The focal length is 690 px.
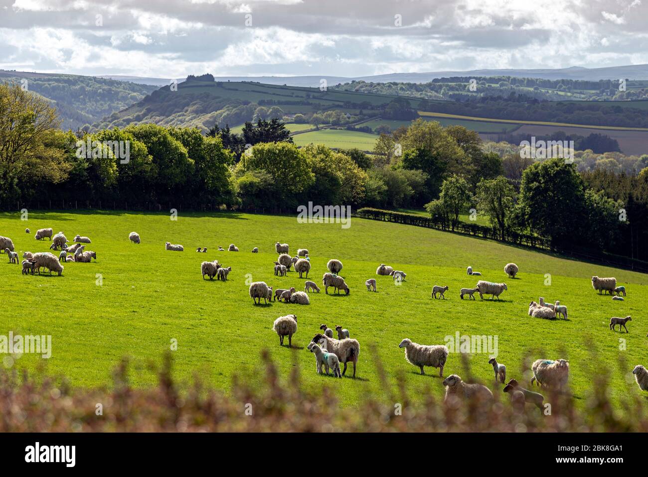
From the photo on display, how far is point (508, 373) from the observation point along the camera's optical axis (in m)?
24.9

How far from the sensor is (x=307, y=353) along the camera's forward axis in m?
25.4

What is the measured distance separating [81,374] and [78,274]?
19.3 meters

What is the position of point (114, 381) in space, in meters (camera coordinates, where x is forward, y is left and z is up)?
(18.02, 5.47, -3.75)

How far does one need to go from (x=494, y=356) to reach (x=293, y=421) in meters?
19.9

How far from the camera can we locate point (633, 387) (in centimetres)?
2444

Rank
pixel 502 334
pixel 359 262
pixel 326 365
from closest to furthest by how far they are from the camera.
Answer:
pixel 326 365 → pixel 502 334 → pixel 359 262

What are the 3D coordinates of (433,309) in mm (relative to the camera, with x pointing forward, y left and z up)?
(37219, -5910, -3837)

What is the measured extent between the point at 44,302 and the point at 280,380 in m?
15.7

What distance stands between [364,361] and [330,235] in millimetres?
52658

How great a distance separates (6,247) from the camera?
43938 mm

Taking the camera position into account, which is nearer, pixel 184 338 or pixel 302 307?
pixel 184 338

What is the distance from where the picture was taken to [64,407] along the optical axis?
9422 millimetres

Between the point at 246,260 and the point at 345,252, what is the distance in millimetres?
16893

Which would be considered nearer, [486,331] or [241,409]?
[241,409]

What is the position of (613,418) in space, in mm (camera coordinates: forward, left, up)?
(9039, -3796, -2357)

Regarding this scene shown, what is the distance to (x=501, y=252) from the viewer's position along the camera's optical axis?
76.6 m

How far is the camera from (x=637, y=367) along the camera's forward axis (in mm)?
23438

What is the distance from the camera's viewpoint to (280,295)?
35.9 metres

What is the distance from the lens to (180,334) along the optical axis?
2736 cm

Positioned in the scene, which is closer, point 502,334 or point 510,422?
point 510,422
